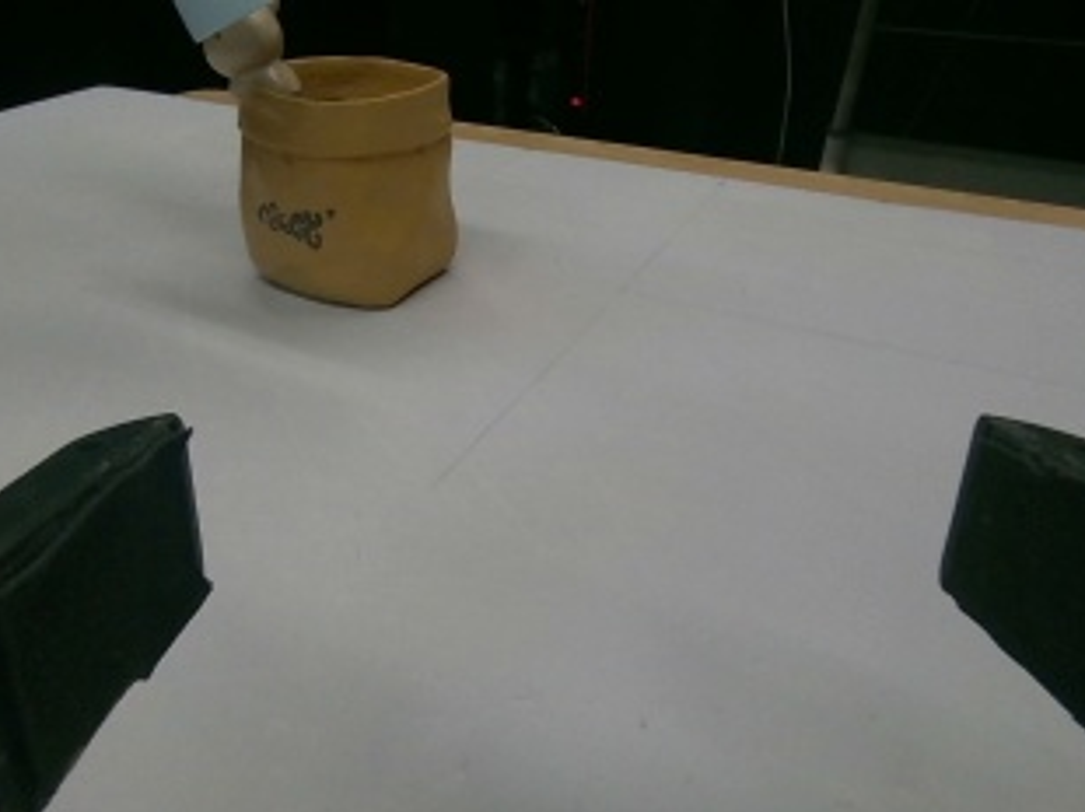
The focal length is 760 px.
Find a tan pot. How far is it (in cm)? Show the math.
Position in the image: (344, 159)
Opposite edges: (243, 182), (446, 182)
Size in the image = 446 - 243 = 203 px
Physical size ≈ 7.6 cm
Distance from the camera = focal length · physical size / size in the image = 760 · 7.6 / 203 = 28.5 cm
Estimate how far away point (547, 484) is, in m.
0.209
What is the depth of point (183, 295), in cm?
30.6
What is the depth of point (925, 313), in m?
0.284
